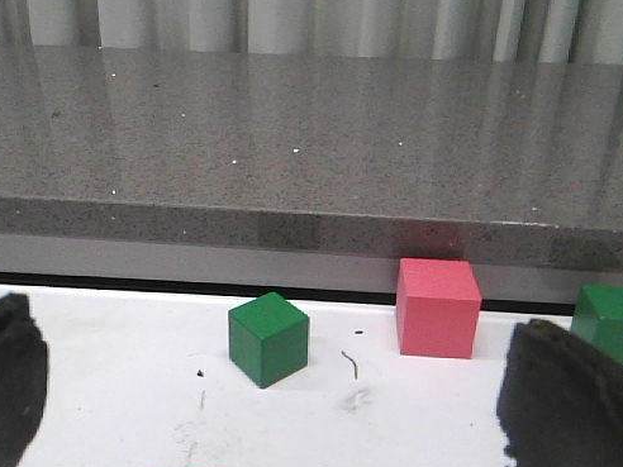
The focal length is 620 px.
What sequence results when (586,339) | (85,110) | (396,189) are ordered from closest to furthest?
(586,339) < (396,189) < (85,110)

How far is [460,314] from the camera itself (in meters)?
0.511

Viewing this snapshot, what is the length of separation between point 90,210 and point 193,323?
141mm

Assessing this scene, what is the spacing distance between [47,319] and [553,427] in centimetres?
54.7

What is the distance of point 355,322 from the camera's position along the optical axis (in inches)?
22.51

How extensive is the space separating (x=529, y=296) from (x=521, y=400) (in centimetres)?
52.4

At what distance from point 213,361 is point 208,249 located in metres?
0.113

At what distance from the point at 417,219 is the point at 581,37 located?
772 millimetres

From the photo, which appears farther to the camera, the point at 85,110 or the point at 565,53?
the point at 565,53

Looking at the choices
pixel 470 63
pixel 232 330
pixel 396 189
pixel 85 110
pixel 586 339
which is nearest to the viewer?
pixel 232 330

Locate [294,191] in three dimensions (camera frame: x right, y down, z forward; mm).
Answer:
(-16, -40, 592)

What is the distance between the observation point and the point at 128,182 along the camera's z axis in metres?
0.598

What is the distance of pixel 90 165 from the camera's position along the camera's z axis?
0.636 metres

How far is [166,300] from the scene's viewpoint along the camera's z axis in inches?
23.22

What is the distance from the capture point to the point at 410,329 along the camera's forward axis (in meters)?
0.521

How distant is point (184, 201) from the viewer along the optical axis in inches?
22.27

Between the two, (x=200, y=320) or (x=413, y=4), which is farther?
(x=413, y=4)

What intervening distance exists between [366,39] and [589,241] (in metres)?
0.676

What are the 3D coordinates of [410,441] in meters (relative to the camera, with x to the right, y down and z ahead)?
(0.070, 0.147, 0.453)

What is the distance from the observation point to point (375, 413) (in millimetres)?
476

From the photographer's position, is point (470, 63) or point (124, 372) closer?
point (124, 372)

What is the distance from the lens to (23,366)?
0.087 m

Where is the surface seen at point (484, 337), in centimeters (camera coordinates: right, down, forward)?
(15.2, 9.1, 56.0)
